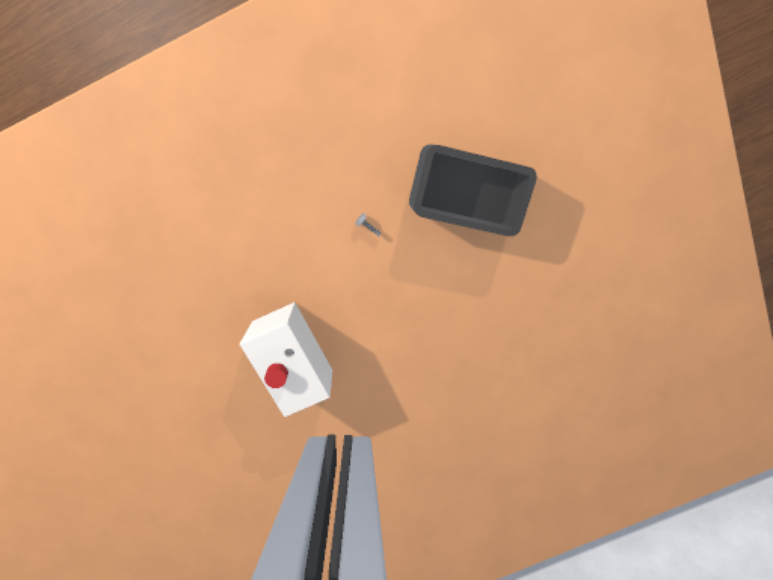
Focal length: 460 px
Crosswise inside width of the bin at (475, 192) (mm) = 49
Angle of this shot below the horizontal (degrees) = 71
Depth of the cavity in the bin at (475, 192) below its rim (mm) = 31
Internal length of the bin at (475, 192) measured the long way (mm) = 85
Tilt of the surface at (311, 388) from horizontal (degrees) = 0
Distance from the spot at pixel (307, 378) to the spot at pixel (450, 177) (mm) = 223
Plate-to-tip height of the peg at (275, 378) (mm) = 11
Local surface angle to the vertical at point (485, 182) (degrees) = 90
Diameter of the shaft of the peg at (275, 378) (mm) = 19
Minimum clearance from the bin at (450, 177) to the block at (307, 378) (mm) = 144
